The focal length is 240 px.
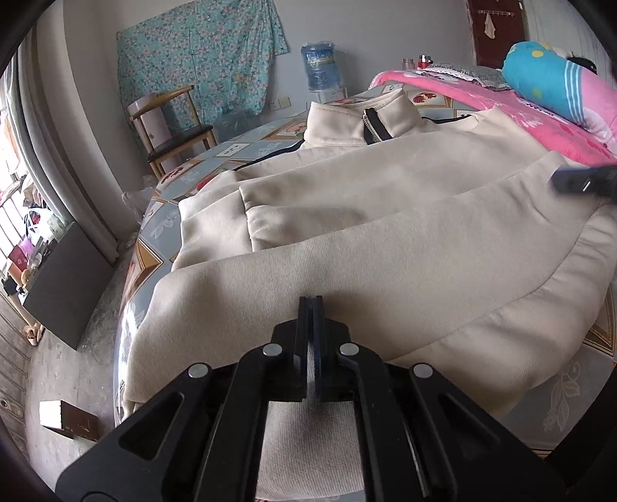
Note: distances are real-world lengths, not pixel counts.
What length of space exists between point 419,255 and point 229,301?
0.109m

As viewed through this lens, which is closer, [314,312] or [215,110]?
[314,312]

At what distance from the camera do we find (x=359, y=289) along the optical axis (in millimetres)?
121

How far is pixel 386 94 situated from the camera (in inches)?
12.07

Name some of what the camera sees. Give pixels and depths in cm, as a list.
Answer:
- patterned bedsheet (231, 151): 42.1 cm

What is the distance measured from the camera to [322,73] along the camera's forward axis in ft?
4.722

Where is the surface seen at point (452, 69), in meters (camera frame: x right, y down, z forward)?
(0.529, -0.654, 0.573)

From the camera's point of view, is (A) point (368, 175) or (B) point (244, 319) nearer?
(B) point (244, 319)

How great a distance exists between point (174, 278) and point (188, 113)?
73.00 inches

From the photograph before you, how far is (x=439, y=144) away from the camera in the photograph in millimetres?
234

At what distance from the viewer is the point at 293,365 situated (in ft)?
0.245

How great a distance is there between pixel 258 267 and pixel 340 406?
0.084 m

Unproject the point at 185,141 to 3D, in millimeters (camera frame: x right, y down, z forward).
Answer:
(-656, -549, 1039)

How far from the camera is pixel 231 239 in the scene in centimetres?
17.1

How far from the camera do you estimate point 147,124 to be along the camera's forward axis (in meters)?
1.174

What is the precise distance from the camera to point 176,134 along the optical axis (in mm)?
1481

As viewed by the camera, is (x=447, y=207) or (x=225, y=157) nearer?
(x=447, y=207)

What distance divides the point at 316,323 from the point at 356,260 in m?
0.048
